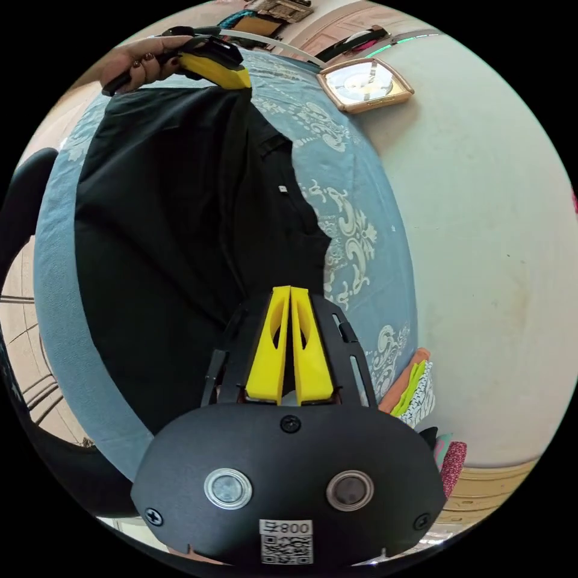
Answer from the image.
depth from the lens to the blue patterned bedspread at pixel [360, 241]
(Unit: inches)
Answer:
19.1 in.
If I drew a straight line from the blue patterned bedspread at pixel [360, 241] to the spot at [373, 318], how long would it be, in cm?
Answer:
25.1 cm.
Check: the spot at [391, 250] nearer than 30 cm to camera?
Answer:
No.
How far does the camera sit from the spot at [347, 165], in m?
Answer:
0.488 m.
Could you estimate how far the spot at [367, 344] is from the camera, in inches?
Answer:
19.2 in.
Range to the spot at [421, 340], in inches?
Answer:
31.5 in.
